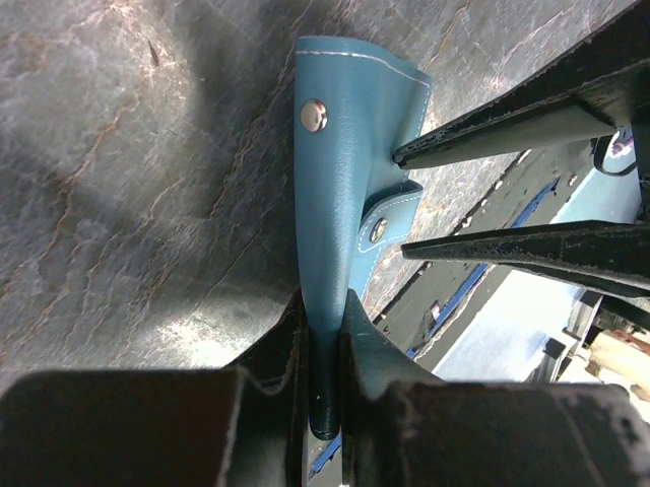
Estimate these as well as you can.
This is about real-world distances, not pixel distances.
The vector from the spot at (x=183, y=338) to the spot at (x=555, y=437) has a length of 117 millimeters.
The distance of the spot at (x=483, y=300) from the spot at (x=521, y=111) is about 238 millimeters.
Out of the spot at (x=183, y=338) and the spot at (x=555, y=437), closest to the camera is the spot at (x=555, y=437).
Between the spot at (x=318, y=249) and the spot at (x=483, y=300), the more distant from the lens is the spot at (x=483, y=300).
